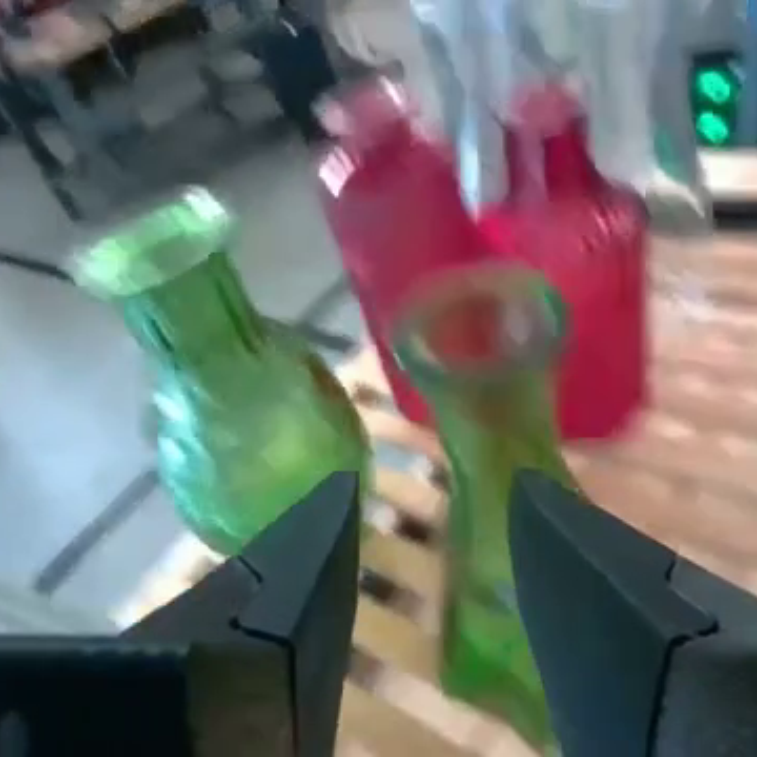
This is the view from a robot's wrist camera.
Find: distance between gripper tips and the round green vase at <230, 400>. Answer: Around 11.0cm to the round green vase at <230, 400>.
